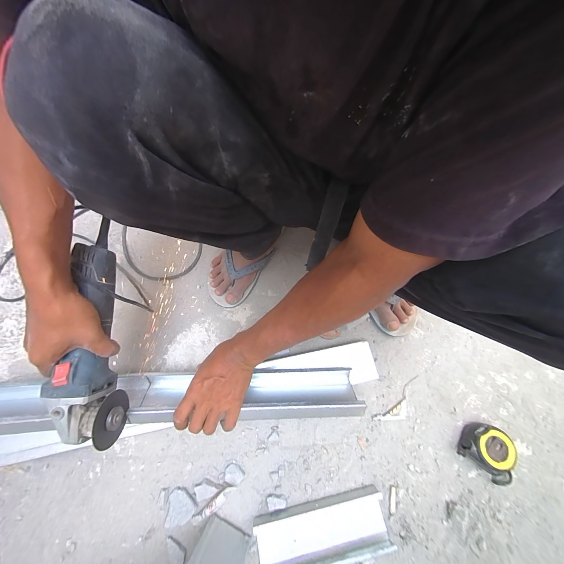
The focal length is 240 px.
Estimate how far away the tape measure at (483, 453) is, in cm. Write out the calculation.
Edges: (463, 427), (513, 469)
Physical size: about 11.7 cm
Size in the image = sqrt((513 - 463)^2 + (469 - 427)^2) = 65 px
Depth = focal length * physical size / size in the image = 240 * 11.7 / 65 = 43.2 cm
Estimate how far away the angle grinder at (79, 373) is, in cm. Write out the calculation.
Edges: (79, 243), (98, 451)
Physical size: about 30.2 cm
Size in the image = sqrt((98 - 79)^2 + (451 - 243)^2) = 209 px
Depth = focal length * physical size / size in the image = 240 * 30.2 / 209 = 34.7 cm
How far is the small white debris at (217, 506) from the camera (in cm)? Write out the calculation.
Edges: (195, 523), (233, 486)
Physical size: about 8.9 cm
Size in the image = sqrt((233 - 195)^2 + (523 - 486)^2) = 53 px
Depth = focal length * physical size / size in the image = 240 * 8.9 / 53 = 40.3 cm
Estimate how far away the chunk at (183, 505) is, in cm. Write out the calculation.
Edges: (179, 487), (179, 526)
Physical size: about 6.8 cm
Size in the image = 526 - 487 = 39 px
Depth = focal length * physical size / size in the image = 240 * 6.8 / 39 = 41.8 cm
